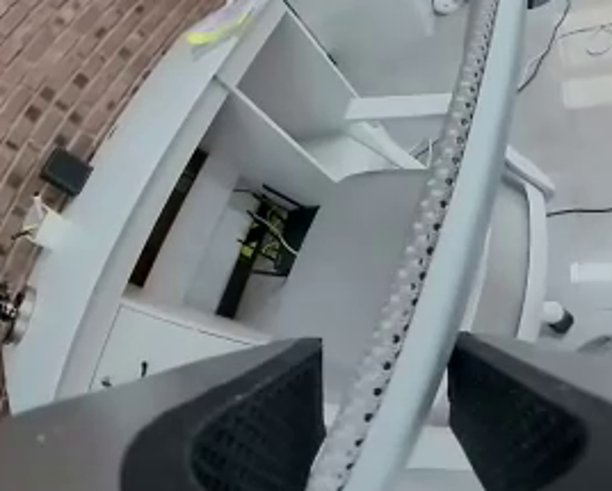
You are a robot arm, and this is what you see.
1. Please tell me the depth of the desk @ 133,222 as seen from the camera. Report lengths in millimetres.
632 mm
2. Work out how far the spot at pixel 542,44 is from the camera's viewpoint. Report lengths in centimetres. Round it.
92 cm
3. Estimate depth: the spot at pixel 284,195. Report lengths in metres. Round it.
1.36 m
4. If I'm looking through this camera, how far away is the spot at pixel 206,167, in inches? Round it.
47 in
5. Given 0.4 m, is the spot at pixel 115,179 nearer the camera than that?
No
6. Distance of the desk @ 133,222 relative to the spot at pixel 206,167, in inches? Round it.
24 in
